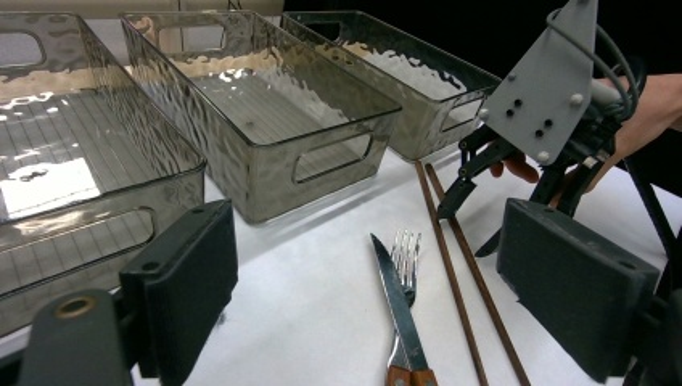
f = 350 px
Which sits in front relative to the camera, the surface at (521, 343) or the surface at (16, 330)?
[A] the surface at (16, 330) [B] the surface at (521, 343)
A
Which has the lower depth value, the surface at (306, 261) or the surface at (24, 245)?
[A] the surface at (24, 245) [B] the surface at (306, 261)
A
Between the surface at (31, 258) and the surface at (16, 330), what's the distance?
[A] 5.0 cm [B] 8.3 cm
A
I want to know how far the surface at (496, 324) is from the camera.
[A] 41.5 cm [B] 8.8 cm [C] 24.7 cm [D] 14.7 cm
C
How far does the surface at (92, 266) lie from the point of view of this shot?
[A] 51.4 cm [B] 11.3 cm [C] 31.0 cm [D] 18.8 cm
D
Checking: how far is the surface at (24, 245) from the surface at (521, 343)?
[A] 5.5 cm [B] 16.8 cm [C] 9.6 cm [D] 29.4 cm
D
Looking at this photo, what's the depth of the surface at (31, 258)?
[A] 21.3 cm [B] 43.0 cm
A
